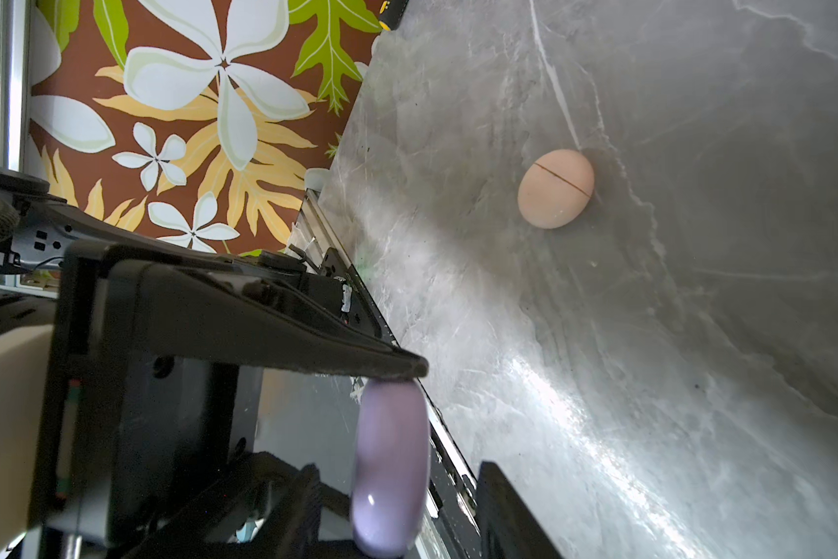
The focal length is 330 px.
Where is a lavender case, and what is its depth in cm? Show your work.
Location: (388, 460)
Edge pixels: (355, 466), (429, 472)
Span in the image = sqrt((429 - 355)**2 + (472 - 466)**2) = 74 px
Physical span ~ 2.0 cm
Depth = focal length * physical span / span in the image = 330 * 2.0 / 74 = 8.9 cm
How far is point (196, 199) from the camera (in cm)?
58.9
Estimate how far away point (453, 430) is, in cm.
28.0
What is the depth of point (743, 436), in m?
0.149
